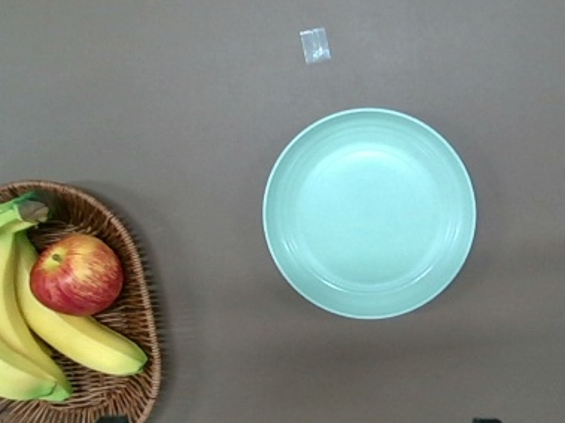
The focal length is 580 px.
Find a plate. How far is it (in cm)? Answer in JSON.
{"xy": [368, 194], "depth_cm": 55.5}
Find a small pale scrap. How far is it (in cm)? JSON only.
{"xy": [315, 48], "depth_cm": 54.8}
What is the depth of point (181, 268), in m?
0.579
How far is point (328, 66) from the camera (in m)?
0.549
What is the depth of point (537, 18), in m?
0.535
